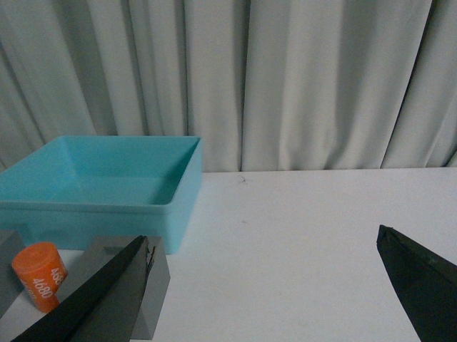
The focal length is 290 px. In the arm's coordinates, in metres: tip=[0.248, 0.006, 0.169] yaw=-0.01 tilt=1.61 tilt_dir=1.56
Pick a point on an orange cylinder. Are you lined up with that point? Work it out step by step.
Orange cylinder: pixel (40, 275)
Where the gripper would land if lowered straight down: below the picture
Gap right in the picture ≈ -0.237 m
Gap up in the picture ≈ 0.160 m
Picture right, in the arm's axes = (cos(yaw), sin(yaw)) = (cos(-0.01), sin(-0.01)) = (1.000, -0.010)
Picture up, in the arm's axes = (-sin(yaw), cos(yaw)) = (0.010, 1.000)
Move = gap right × picture right + gap up × picture up = -0.237 × (1.000, -0.010) + 0.160 × (0.010, 1.000) = (-0.235, 0.162) m
Goal = tip + move = (0.248, 0.006) + (-0.235, 0.162) = (0.013, 0.168) m
Distance to move = √((-0.235)² + 0.162²) = 0.285 m
Lined up (within 0.02 m)? 0.285 ≥ 0.02, so no
